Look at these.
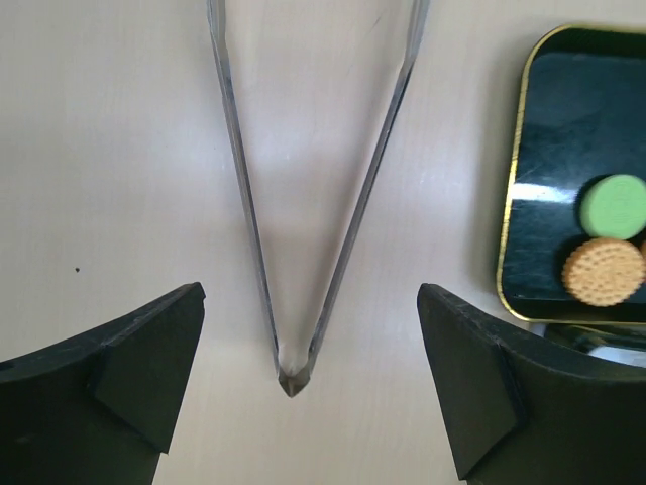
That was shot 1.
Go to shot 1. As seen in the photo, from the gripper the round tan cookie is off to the right.
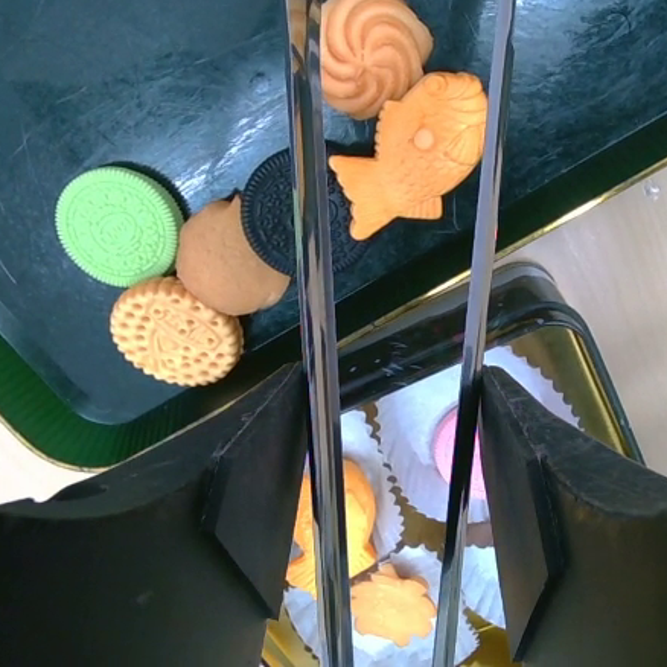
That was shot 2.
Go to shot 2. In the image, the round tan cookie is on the left.
